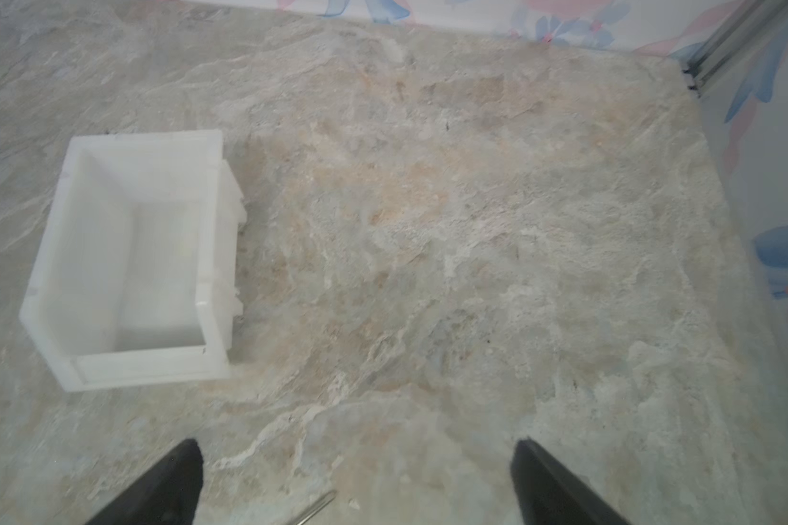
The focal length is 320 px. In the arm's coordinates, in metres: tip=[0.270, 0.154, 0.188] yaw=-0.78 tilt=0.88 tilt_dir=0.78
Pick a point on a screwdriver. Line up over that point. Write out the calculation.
Screwdriver: at (301, 519)
Where the gripper would land: (369, 437)
Offset right in the picture ≈ -0.048 m
Offset up in the picture ≈ -0.051 m
Picture right, in the arm's axes = (cos(yaw), sin(yaw)) = (cos(-0.78), sin(-0.78)) = (0.711, -0.703)
Picture up, in the arm's axes = (-sin(yaw), cos(yaw)) = (0.703, 0.711)
Move = offset right × picture right + offset up × picture up = -0.048 × (0.711, -0.703) + (-0.051) × (0.703, 0.711) = (-0.070, -0.003) m
New position = tip + move = (0.270, 0.154) + (-0.070, -0.003) = (0.200, 0.151) m
Length of the move = √((-0.070)² + (-0.003)²) = 0.070 m
Lined up to begin with (within 0.02 m)? 0.070 ≥ 0.02, so no
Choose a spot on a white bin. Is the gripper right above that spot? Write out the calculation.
White bin: at (132, 305)
Where the gripper would land: (369, 437)
Offset right in the picture ≈ -0.212 m
Offset up in the picture ≈ 0.099 m
Picture right, in the arm's axes = (cos(yaw), sin(yaw)) = (cos(-0.78), sin(-0.78)) = (0.711, -0.703)
Picture up, in the arm's axes = (-sin(yaw), cos(yaw)) = (0.703, 0.711)
Move = offset right × picture right + offset up × picture up = -0.212 × (0.711, -0.703) + 0.099 × (0.703, 0.711) = (-0.081, 0.219) m
New position = tip + move = (0.270, 0.154) + (-0.081, 0.219) = (0.189, 0.373) m
Length of the move = √((-0.081)² + 0.219²) = 0.233 m
Lined up (within 0.02 m)? 0.233 ≥ 0.02, so no
